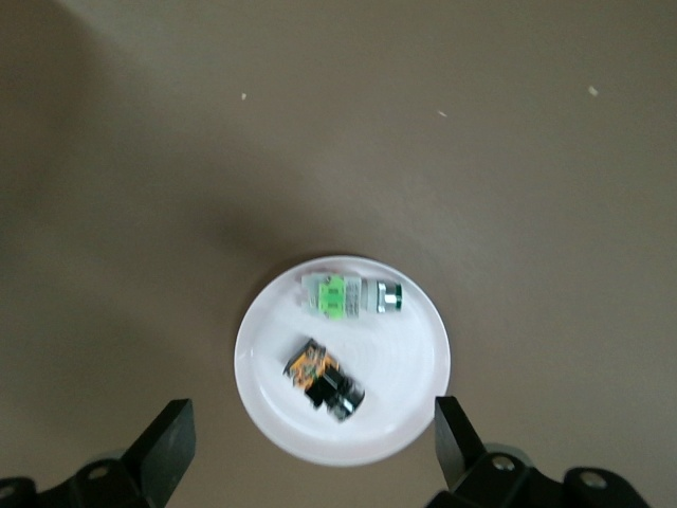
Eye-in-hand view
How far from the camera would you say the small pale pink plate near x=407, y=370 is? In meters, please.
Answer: 0.363m
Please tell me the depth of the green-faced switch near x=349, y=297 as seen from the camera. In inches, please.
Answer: 13.0in
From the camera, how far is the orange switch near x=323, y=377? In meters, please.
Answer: 0.338m
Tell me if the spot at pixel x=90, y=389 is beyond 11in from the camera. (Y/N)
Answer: Y
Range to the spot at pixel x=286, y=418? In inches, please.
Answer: 14.5in
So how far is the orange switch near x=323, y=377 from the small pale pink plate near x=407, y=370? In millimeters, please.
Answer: 78mm
